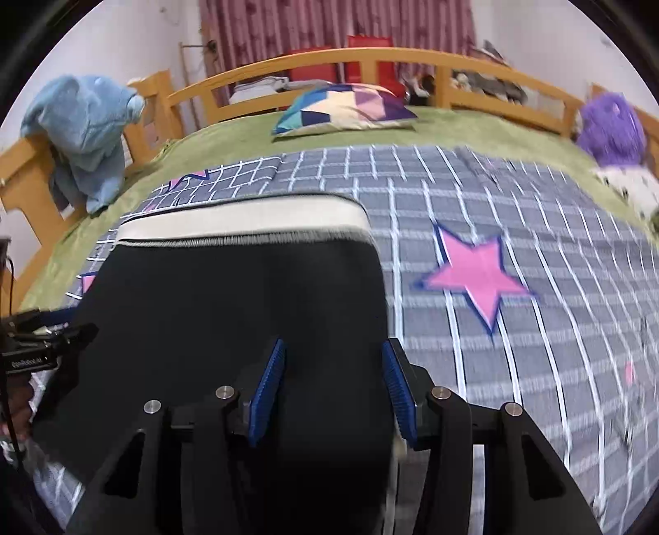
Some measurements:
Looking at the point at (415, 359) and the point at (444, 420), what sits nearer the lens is the point at (444, 420).
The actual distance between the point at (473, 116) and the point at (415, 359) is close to 90.8 centimeters.
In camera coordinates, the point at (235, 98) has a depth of 139.7 centimeters.
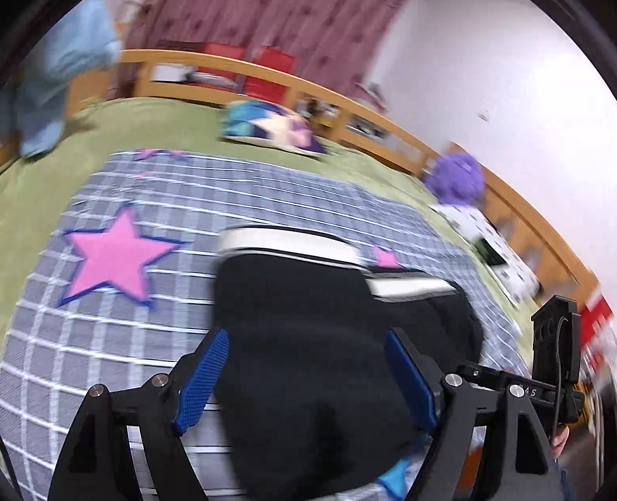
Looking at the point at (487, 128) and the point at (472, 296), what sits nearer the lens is the point at (472, 296).
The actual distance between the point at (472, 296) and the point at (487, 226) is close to 81.7 centimeters.
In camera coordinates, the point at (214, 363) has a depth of 9.1 centimeters.
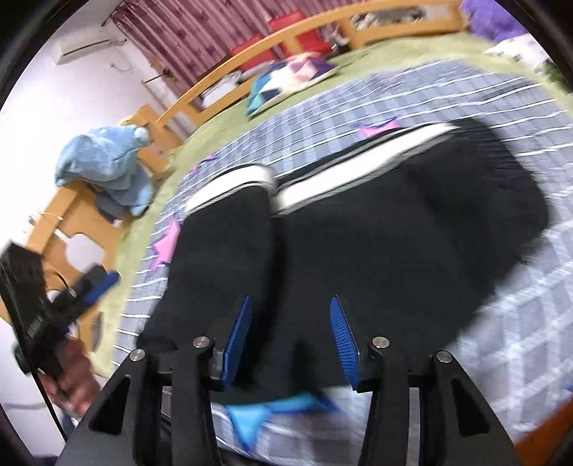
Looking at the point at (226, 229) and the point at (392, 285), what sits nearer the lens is the point at (392, 285).
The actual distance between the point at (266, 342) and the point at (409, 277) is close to 12.9 centimeters.
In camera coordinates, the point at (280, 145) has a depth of 40.2 centimeters.
